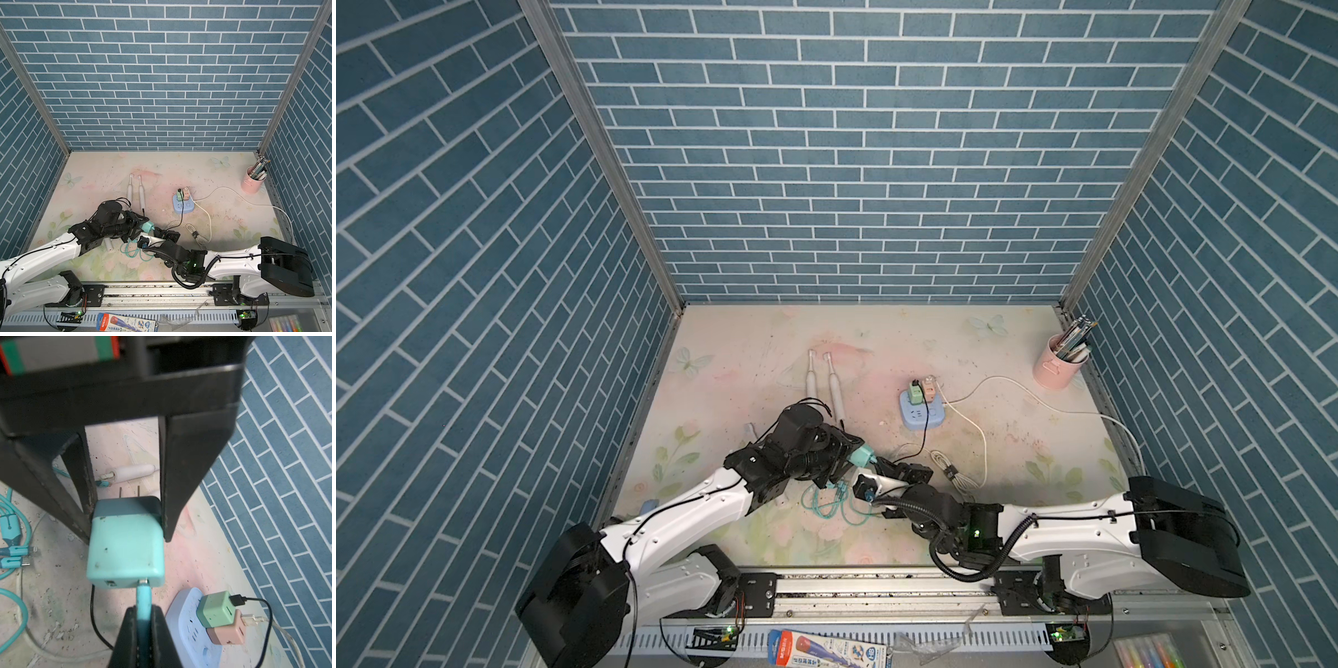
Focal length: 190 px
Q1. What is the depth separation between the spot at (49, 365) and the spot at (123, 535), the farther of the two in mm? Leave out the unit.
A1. 54

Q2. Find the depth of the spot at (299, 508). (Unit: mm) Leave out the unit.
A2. 566

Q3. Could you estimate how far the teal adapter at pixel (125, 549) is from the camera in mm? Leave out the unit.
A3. 93

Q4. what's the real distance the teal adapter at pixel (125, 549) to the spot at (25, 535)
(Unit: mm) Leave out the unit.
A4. 146

